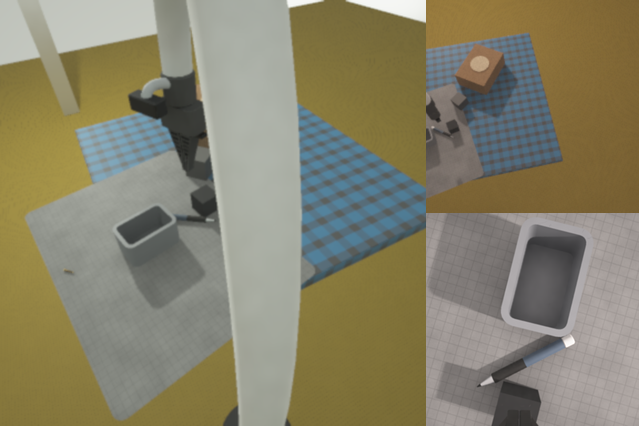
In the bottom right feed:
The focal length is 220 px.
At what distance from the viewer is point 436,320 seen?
0.834 feet

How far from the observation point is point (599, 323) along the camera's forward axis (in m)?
0.264

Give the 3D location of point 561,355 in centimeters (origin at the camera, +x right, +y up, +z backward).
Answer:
(3.5, -4.3, -26.1)

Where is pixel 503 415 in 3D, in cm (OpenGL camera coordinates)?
(-2.9, -9.4, -21.5)

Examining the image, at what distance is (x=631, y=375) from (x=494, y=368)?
16.2cm

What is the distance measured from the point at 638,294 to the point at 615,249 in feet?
0.195

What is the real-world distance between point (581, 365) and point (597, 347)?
2.8 centimetres

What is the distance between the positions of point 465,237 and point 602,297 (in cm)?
17.8

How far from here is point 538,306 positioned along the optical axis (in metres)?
0.258

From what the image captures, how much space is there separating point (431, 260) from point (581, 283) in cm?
17.5

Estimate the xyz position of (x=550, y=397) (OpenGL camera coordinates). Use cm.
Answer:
(2.1, -9.2, -26.0)

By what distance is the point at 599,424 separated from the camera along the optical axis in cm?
26.2

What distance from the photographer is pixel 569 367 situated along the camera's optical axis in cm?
26.1

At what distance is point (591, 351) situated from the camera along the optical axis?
0.263 metres

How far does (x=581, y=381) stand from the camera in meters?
0.262

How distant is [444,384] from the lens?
0.831ft

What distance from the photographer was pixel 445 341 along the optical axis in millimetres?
254
